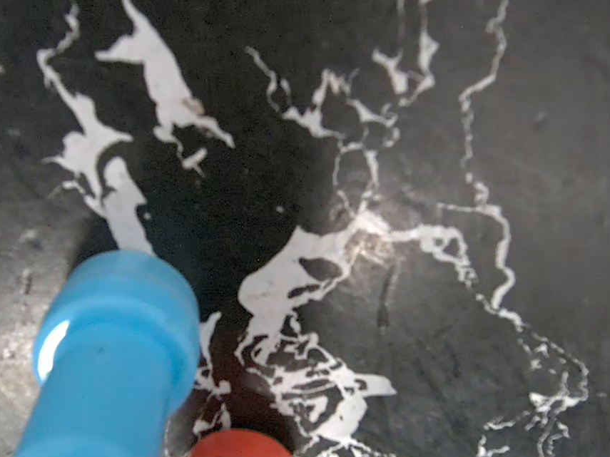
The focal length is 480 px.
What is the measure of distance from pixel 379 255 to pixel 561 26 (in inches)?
1.70

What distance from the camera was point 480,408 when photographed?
0.359ft

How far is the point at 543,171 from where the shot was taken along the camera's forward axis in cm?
8.8

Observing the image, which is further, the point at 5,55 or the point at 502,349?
the point at 502,349

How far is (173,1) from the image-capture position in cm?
6.8

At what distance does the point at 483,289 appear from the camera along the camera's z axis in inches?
3.78

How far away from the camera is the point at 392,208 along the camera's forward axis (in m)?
0.086

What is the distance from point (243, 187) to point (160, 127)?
0.016 m

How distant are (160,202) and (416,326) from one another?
5.5 cm

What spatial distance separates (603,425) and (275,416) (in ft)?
0.259

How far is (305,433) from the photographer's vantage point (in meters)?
0.105

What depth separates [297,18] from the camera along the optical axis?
72 millimetres

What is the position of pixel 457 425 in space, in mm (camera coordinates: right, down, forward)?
(35, 43, 111)

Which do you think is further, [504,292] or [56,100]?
[504,292]

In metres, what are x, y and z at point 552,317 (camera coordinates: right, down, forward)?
(0.050, 0.017, 0.101)

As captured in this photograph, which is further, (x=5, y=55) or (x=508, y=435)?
(x=508, y=435)

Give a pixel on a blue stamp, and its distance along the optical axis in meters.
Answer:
(106,400), 0.058 meters

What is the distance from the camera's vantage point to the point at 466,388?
0.348ft

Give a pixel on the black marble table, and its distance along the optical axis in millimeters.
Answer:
(567, 199), 91 millimeters
